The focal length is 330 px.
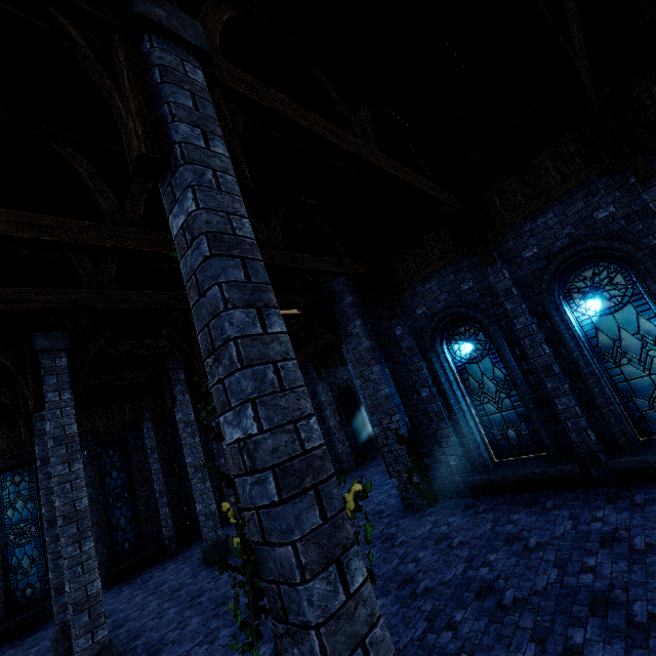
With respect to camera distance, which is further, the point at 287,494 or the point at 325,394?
the point at 325,394

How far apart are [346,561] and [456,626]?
418 centimetres

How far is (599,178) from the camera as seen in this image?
663 centimetres

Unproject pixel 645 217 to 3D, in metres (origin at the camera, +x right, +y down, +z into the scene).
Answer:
(6.00, -2.08, 6.20)

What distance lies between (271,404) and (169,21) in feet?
11.0

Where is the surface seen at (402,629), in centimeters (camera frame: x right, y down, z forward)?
(110, 445, 484)

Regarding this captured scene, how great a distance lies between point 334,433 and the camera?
61.1 feet

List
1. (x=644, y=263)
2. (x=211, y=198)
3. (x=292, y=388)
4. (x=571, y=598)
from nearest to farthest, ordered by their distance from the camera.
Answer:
(x=292, y=388) → (x=211, y=198) → (x=571, y=598) → (x=644, y=263)

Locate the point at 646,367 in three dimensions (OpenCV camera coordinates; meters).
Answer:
(6.39, 0.79, 6.59)

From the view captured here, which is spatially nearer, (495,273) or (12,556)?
(495,273)

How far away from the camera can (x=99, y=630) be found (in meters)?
6.47

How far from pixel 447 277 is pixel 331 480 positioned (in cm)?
788

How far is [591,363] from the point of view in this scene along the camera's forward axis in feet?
22.4

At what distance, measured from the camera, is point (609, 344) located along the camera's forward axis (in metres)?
6.95

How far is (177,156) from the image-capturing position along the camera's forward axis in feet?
7.91

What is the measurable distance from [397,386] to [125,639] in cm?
919

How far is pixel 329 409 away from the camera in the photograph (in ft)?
62.7

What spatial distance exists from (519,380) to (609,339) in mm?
1929

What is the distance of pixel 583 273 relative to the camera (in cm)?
718

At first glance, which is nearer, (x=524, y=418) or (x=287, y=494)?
(x=287, y=494)

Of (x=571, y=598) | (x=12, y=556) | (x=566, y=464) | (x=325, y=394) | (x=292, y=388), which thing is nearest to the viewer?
(x=292, y=388)

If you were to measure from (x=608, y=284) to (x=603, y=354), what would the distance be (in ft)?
4.87

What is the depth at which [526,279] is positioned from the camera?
759 centimetres
